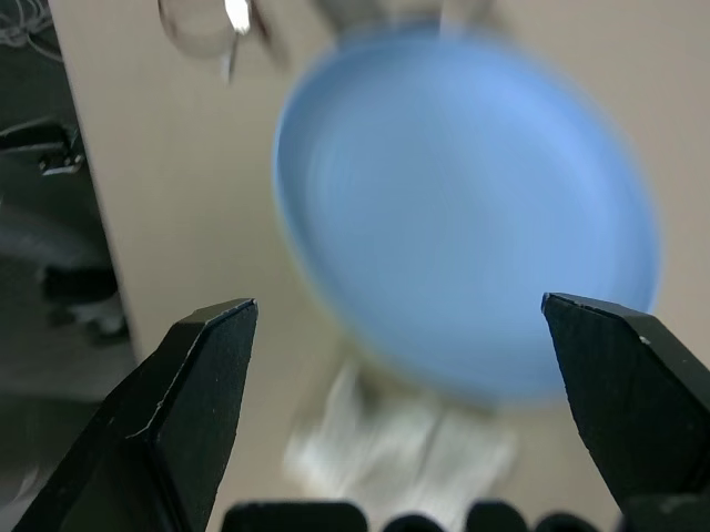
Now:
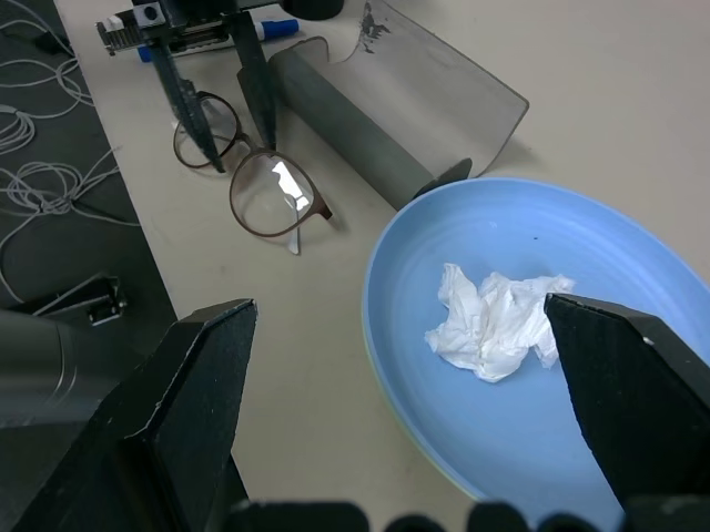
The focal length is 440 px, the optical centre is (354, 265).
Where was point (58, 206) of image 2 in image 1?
[13, 37]
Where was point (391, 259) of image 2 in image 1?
[325, 104]
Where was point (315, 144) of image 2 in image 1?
out of view
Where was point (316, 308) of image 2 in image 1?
[236, 143]
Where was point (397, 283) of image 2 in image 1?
[327, 131]
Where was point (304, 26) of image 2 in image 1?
out of view
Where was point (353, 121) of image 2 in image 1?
out of view
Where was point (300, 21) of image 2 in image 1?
out of view
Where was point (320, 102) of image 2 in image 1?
out of view
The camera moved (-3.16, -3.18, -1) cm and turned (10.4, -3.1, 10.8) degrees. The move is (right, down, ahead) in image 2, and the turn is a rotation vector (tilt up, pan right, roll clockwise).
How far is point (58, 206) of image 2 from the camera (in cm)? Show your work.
In image 1: (13, 37)
Lens distortion: too large to triangulate
Depth by eye ≈ 101.2 cm
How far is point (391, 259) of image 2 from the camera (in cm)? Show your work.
In image 1: (325, 104)
Lens distortion: small
Without the rotation = (325, 104) rotated by (-10.4, 3.1, -10.8) degrees = (329, 195)
Disparity in y = 195 − 259 = -64 px
Pixels from centre = 195 − 265 = -70 px
Depth = (focal length × move down − pixels from centre × move ahead) / disparity = (440 × (-3.18) − (-70) × (-1)) / (-64) = (-1399.2 − 70) / (-64) = -1469.2 / (-64) = 23.0 cm
